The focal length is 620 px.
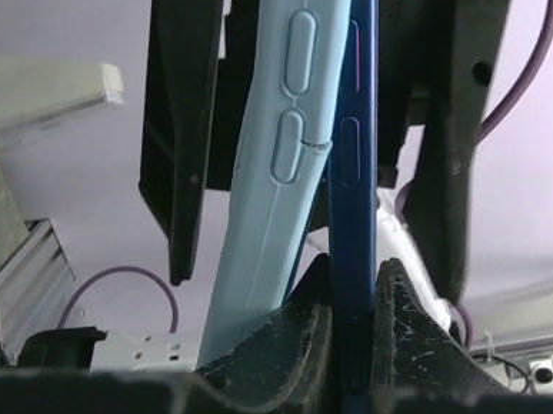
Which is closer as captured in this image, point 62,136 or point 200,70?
point 200,70

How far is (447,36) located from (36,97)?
435mm

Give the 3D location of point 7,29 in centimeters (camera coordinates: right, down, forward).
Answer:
(-28.8, -19.6, 73.2)

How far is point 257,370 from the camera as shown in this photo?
82 millimetres

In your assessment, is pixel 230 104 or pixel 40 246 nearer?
pixel 230 104

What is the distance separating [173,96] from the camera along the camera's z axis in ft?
0.619

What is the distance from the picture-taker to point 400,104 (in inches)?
9.23

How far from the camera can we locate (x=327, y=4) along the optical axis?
92mm

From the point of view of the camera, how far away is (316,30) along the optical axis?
94mm

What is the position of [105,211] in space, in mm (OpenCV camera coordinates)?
(-211, 6, 832)

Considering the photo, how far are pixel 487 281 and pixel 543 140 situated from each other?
24.1 cm

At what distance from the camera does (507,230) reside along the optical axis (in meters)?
0.872

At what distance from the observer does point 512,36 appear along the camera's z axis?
0.726 meters

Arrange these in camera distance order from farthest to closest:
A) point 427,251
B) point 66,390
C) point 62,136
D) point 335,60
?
point 62,136
point 427,251
point 335,60
point 66,390

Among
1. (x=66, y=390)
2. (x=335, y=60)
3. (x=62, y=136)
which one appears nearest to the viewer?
(x=66, y=390)

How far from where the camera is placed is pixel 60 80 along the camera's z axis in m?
0.556

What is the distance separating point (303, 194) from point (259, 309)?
0.023 meters

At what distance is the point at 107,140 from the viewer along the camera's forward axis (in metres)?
0.785

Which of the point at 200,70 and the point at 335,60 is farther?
the point at 200,70

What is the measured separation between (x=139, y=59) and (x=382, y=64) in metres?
0.558

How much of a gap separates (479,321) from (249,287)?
92.3 cm

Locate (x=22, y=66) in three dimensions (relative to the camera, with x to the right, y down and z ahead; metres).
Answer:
(-0.208, -0.118, 0.557)

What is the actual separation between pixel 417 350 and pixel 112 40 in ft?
2.312
